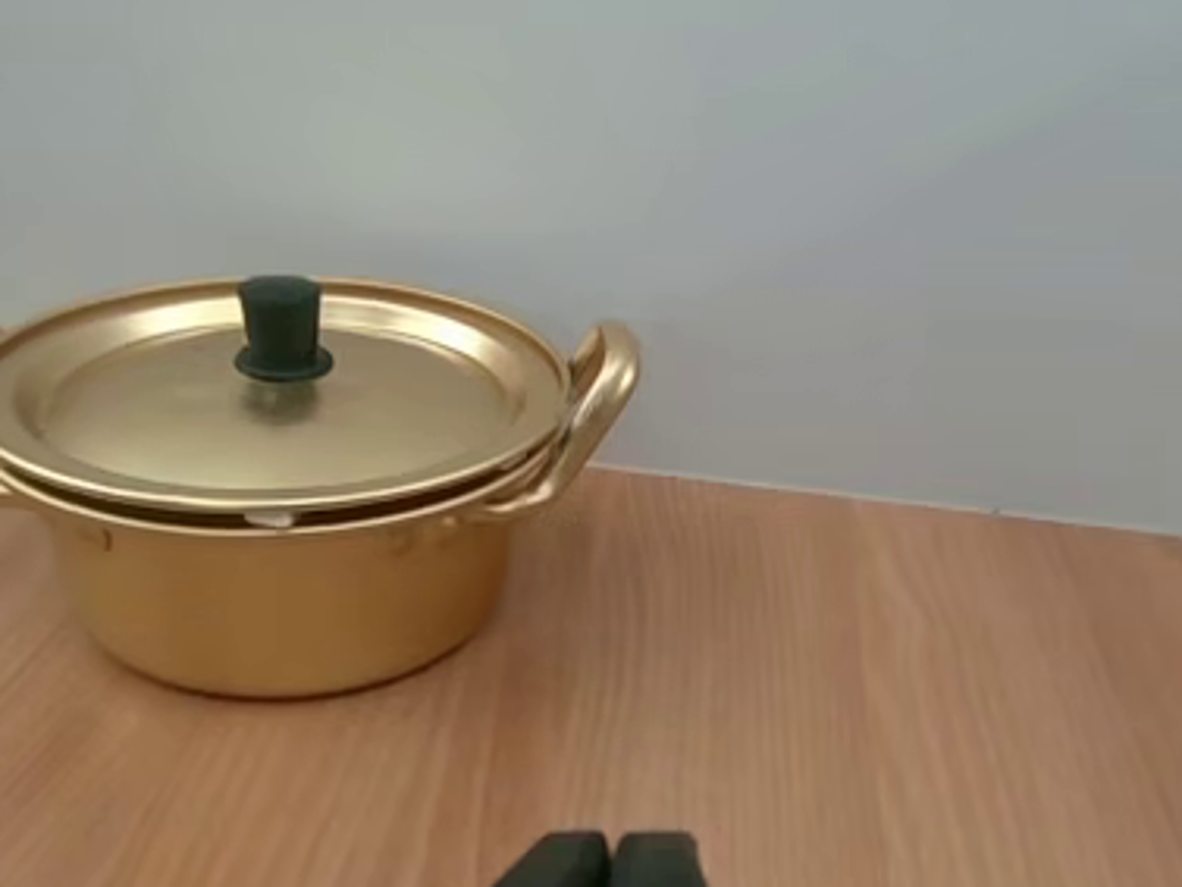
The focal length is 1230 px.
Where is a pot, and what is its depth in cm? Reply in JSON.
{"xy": [277, 474], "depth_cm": 31.7}
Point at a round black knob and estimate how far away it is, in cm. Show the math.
Location: (277, 302)
Endpoints: (283, 277), (283, 380)
Apparent size = 380 - 277 = 103 px
Physical size ~ 3.1 cm
Depth = focal length * physical size / apparent size = 1230 * 3.1 / 103 = 37.0 cm
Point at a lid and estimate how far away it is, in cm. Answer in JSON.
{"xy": [214, 396], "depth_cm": 35.2}
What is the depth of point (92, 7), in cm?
41.6
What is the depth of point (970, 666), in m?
0.411
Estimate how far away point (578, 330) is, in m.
0.474
